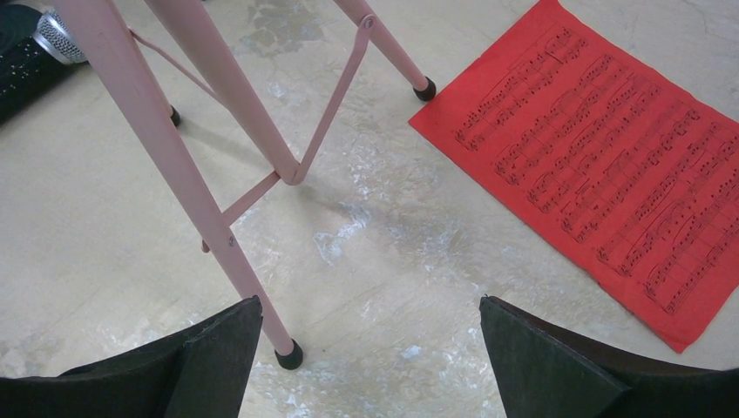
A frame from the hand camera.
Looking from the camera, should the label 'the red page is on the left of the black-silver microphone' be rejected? yes
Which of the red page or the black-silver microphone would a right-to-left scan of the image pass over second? the black-silver microphone
